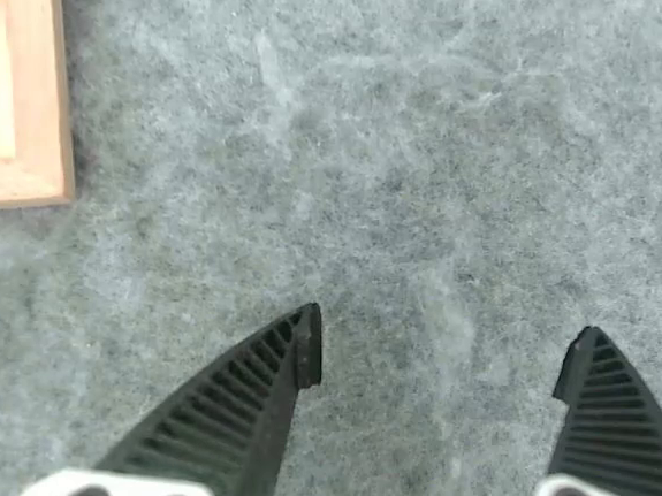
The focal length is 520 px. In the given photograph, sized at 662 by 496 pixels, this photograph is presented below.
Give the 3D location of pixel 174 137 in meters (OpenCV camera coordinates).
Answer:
(-0.041, -0.029, 0.139)

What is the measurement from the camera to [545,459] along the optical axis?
0.500ft

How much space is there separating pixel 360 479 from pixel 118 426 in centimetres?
6.3

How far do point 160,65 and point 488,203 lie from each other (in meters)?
0.102

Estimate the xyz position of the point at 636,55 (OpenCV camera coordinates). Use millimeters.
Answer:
(106, -67, 174)

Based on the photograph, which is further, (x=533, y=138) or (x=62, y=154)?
(x=533, y=138)

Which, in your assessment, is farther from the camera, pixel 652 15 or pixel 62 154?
pixel 652 15

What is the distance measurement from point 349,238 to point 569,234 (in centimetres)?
7.2

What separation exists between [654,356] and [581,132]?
0.250 feet

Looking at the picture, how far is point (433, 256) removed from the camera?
0.151m

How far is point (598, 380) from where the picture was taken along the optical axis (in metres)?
0.101

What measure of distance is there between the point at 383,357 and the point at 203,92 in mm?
88

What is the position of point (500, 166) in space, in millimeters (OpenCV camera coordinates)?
(53, -25, 159)

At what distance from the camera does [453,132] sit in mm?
157

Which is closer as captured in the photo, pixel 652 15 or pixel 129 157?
pixel 129 157

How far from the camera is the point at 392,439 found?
0.469ft

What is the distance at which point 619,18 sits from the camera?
174 mm

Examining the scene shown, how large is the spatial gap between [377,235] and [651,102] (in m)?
0.111

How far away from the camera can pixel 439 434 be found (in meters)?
0.146

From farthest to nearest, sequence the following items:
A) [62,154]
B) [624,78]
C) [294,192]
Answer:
1. [624,78]
2. [294,192]
3. [62,154]

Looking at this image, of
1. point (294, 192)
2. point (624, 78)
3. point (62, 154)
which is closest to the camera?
point (62, 154)

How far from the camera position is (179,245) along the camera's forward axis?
13.6 cm

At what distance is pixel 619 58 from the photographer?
0.173m
